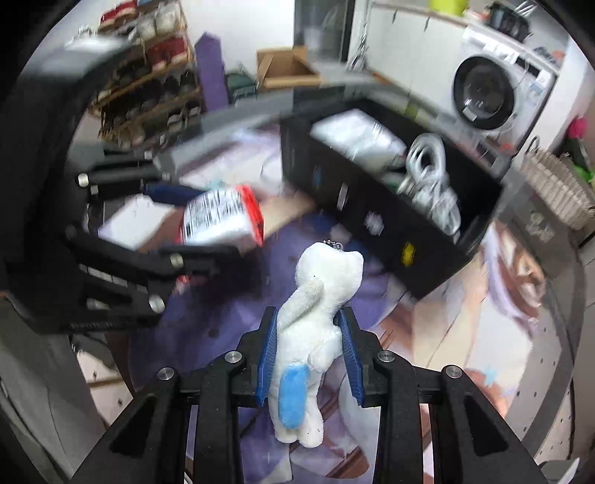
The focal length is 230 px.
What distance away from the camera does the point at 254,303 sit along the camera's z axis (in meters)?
0.157

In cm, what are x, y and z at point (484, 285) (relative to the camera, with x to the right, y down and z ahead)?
(16.9, 2.6, 17.0)

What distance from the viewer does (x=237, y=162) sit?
23.2cm

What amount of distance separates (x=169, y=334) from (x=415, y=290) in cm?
18.7

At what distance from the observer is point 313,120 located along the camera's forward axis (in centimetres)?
18.1

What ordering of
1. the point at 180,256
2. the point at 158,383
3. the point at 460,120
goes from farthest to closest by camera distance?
the point at 460,120
the point at 180,256
the point at 158,383

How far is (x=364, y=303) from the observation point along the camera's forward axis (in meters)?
0.161

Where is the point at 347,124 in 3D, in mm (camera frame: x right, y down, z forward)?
(36, -120, 179)

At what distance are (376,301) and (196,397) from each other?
0.135 metres

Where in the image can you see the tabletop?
[502, 335]

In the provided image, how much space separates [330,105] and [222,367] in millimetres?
222

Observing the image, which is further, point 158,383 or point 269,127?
point 269,127

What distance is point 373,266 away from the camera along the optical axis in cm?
17.5

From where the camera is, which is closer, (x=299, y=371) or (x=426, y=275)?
(x=299, y=371)

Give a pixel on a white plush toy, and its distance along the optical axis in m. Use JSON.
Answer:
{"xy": [316, 327], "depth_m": 0.105}

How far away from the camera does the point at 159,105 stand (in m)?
0.825

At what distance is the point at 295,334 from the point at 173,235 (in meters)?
0.153

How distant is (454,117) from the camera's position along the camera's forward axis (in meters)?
0.988

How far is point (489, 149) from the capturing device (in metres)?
0.827
